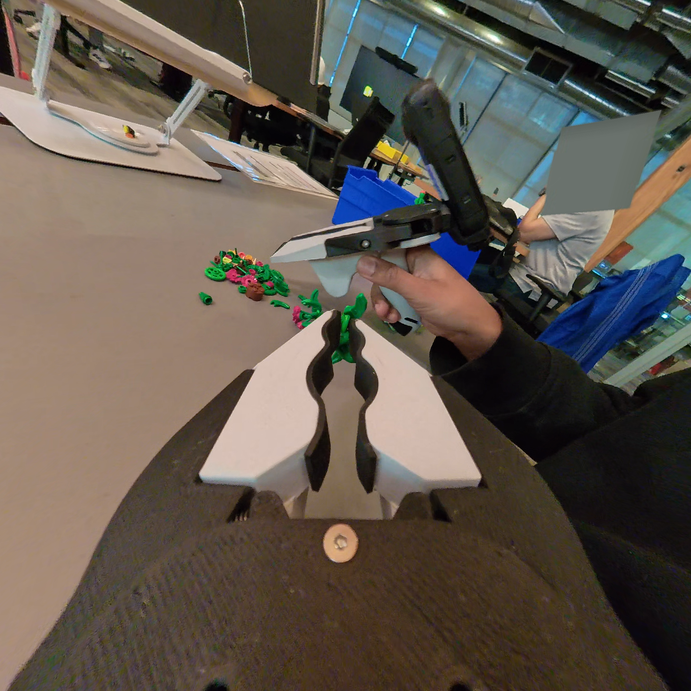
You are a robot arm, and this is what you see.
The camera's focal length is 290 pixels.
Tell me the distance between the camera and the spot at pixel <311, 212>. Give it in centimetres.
Roughly 56.9 centimetres.
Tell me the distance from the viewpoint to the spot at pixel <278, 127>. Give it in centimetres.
Roughly 234.5 centimetres from the viewpoint.
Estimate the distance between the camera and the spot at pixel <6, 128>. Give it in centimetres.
Roughly 29.5 centimetres.
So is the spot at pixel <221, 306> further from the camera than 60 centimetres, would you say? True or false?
False.
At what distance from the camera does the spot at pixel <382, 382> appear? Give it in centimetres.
9.2 centimetres or so.
